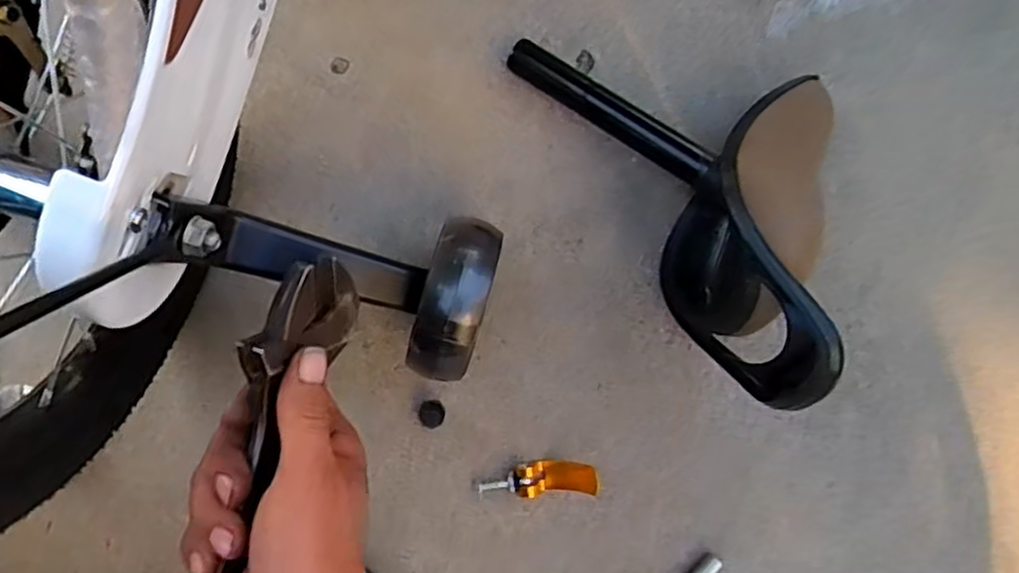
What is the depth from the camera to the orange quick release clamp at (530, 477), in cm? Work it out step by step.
Opposite edges: (476, 484), (599, 478)
Real size across the view: about 8.6 cm
Size in the image = sqrt((599 - 476)^2 + (484 - 478)^2) = 123 px
Focal length: about 680 px
Depth = focal length * real size / size in the image = 680 * 8.6 / 123 = 47.5 cm
